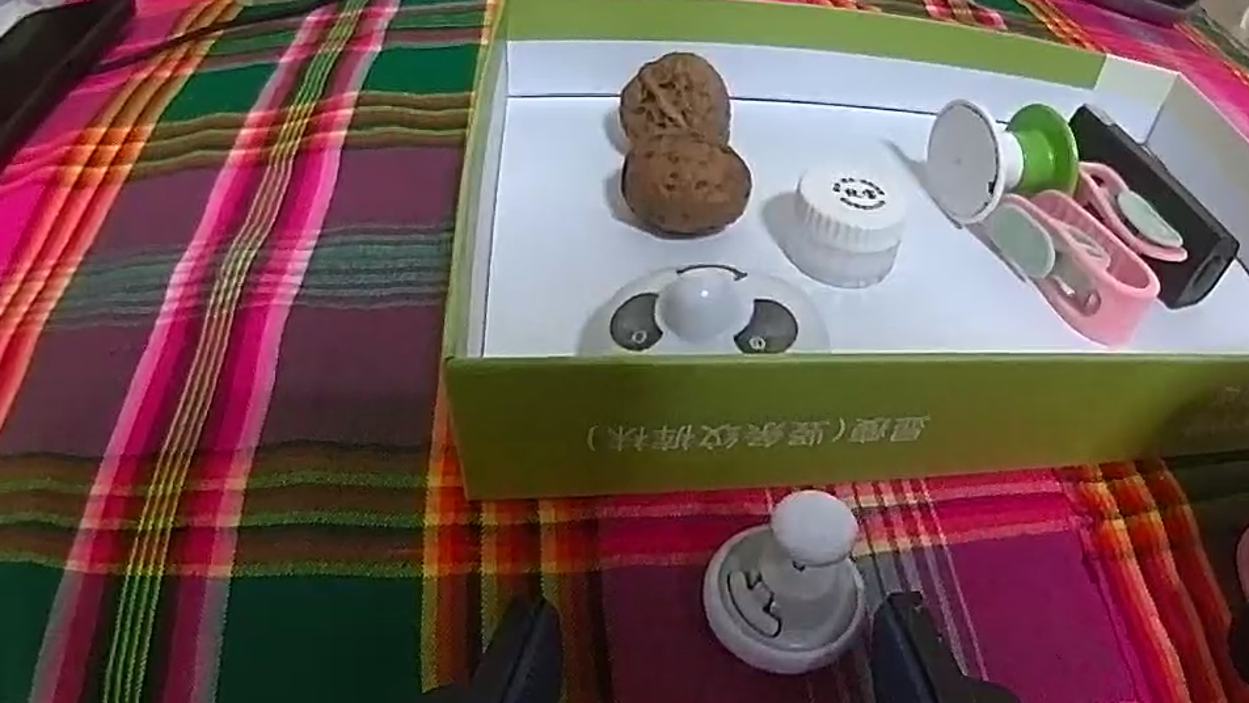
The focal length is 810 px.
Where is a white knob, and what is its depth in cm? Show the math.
Position in the image: (785, 600)
Opposite edges: (750, 529), (842, 654)
Apparent size = sqrt((842 - 750)^2 + (654 - 529)^2) = 155 px
Actual size ≈ 2.4 cm
Distance = focal length * actual size / apparent size = 810 * 2.4 / 155 = 12.5 cm
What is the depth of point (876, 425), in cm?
13.5
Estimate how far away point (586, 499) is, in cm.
14.1
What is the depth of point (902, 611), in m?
0.106
